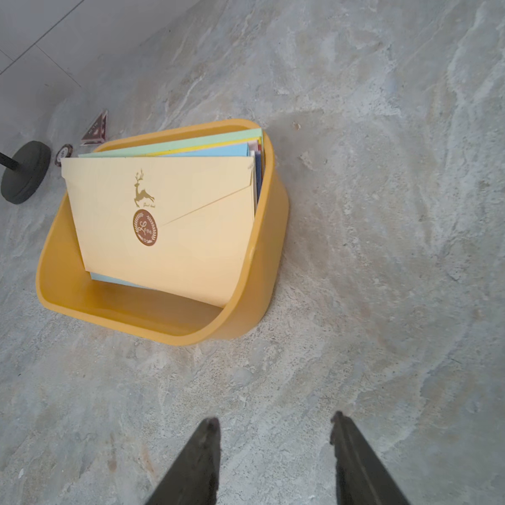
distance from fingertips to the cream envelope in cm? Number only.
19.2
